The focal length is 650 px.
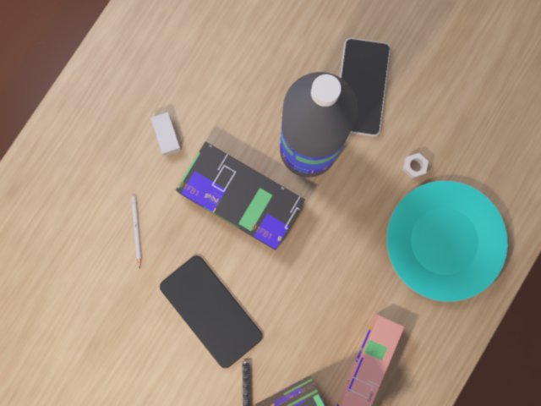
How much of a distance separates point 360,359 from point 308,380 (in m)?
0.079

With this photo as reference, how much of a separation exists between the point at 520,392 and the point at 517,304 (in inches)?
8.81

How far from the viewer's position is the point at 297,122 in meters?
0.738

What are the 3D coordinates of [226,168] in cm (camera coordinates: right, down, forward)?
(-6.3, -5.0, 94.5)

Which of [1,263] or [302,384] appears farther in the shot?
[1,263]

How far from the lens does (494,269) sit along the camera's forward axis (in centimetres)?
95.1

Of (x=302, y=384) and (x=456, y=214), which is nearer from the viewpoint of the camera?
(x=302, y=384)

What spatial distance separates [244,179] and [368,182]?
0.191 metres

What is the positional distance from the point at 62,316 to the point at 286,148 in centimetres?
41.7

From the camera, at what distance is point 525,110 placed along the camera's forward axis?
0.996 meters

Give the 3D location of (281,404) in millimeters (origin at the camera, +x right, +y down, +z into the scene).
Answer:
(15, 260, 835)

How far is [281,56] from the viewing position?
100.6cm

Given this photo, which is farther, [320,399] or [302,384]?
[302,384]

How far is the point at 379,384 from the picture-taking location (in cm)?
90.9

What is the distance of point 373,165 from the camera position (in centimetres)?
98.5

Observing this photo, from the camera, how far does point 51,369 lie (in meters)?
0.948

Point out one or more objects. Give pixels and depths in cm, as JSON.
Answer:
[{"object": "phone", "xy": [366, 81], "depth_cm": 99.3}, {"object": "plate", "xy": [446, 241], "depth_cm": 96.8}, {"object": "block", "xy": [166, 134], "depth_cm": 96.9}, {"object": "box", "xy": [240, 195], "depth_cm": 94.0}]

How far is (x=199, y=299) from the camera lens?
95.2 cm
